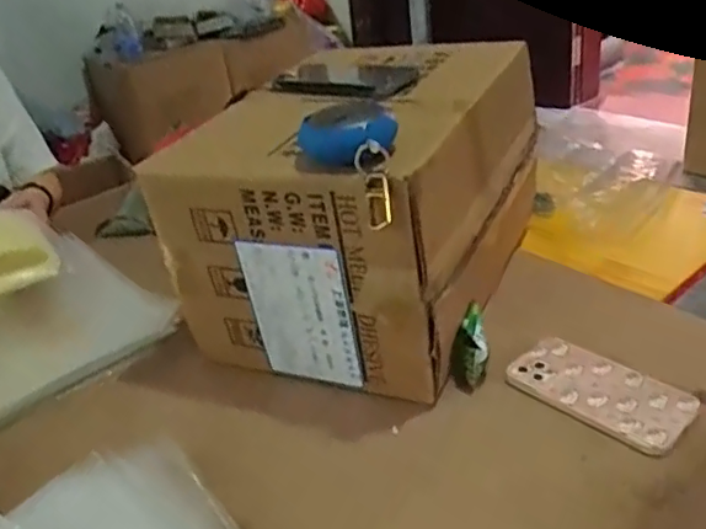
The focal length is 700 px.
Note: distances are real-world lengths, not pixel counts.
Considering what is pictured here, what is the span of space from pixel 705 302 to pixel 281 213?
89.6cm

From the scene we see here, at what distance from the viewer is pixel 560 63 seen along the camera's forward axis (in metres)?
2.58

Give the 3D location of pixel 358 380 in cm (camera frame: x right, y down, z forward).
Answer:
(0.5, 11.3, 67.6)

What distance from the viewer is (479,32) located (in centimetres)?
212.4

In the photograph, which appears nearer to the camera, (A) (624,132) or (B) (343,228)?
(B) (343,228)

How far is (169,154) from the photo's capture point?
2.184ft

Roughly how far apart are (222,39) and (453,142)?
74.42 inches

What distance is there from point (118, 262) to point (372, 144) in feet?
2.99

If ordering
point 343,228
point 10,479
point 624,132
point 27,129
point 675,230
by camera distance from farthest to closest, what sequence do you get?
point 624,132
point 27,129
point 675,230
point 10,479
point 343,228

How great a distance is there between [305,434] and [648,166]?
25.39 inches

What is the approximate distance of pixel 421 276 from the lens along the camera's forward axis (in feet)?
1.90

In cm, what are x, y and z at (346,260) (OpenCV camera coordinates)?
(-0.6, -0.4, 59.8)

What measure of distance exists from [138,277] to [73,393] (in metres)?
0.62

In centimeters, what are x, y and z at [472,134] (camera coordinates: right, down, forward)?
(11.2, -12.1, 65.1)

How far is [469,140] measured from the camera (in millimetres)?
640

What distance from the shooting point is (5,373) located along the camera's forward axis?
85.8cm

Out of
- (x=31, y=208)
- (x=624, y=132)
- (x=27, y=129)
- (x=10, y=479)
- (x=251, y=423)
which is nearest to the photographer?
(x=251, y=423)

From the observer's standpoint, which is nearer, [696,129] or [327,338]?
[327,338]

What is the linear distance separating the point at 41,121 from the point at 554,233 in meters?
1.82

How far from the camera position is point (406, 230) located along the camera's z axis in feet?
1.84

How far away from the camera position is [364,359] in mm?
655

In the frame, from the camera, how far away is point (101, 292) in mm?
898

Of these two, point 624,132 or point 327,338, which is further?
point 624,132
